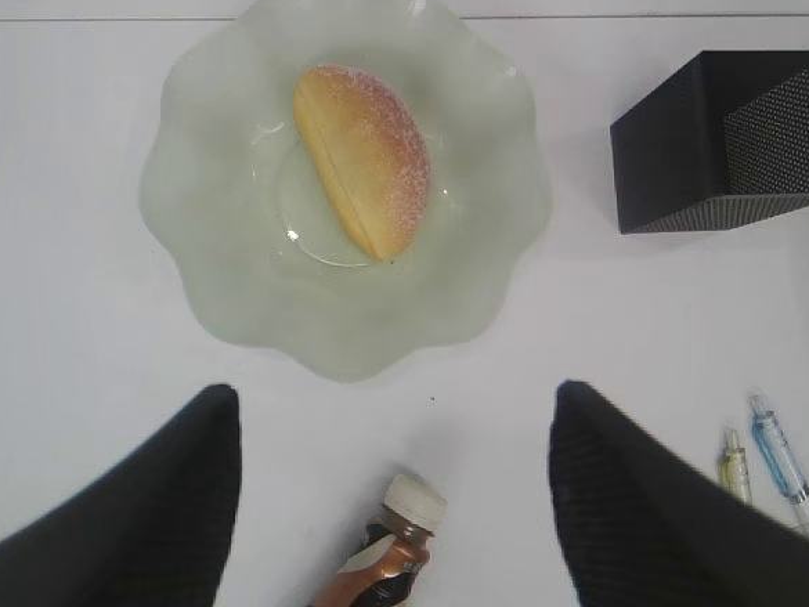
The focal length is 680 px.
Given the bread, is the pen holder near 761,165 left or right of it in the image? right
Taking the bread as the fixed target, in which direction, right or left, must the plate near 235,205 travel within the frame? right
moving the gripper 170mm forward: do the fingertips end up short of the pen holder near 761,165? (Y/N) Y
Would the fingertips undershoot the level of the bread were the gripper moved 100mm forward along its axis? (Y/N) Y
